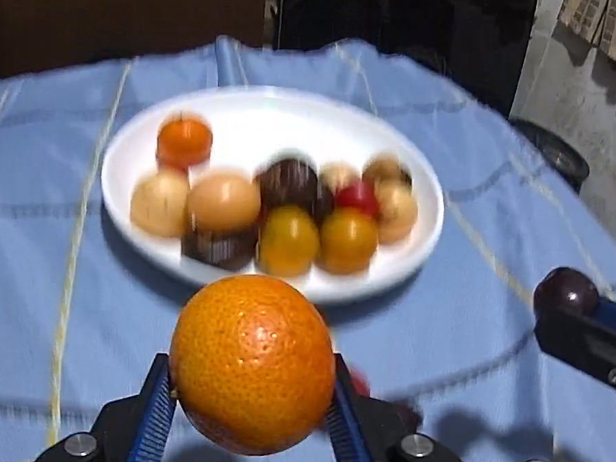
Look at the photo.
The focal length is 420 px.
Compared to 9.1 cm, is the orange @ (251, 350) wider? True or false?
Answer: False
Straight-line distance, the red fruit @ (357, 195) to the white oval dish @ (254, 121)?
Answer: About 16 cm
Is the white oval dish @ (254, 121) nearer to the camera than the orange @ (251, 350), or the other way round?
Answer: The orange
